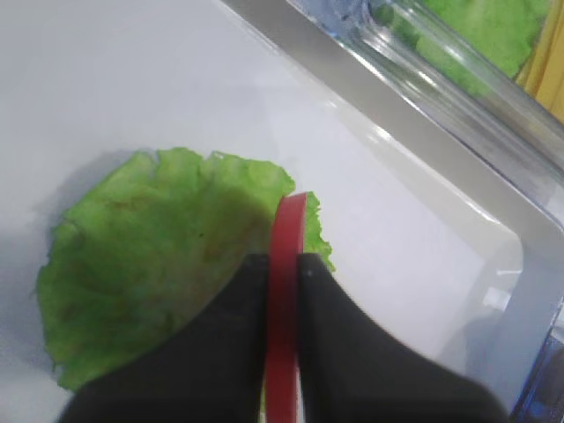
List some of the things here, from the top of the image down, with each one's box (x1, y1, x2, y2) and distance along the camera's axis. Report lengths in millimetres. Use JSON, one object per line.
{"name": "clear plastic container", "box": [0, 0, 564, 423], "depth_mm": 248}
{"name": "green lettuce leaf", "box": [373, 0, 551, 95], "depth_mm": 223}
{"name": "yellow stick", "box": [524, 0, 564, 96], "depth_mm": 229}
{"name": "clear plastic container", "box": [291, 0, 564, 180], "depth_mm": 200}
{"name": "yellow stick", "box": [516, 57, 533, 86], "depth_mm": 227}
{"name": "green lettuce leaf", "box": [37, 148, 332, 390], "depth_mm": 170}

